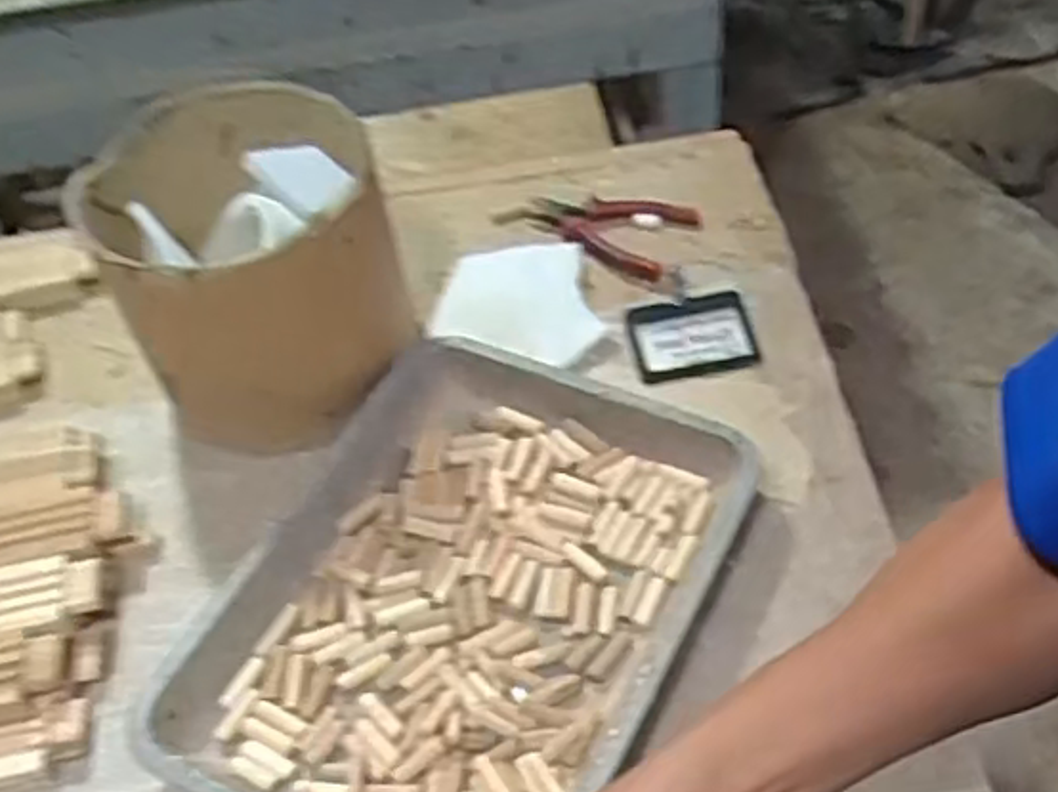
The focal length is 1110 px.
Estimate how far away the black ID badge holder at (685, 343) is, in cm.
92.3
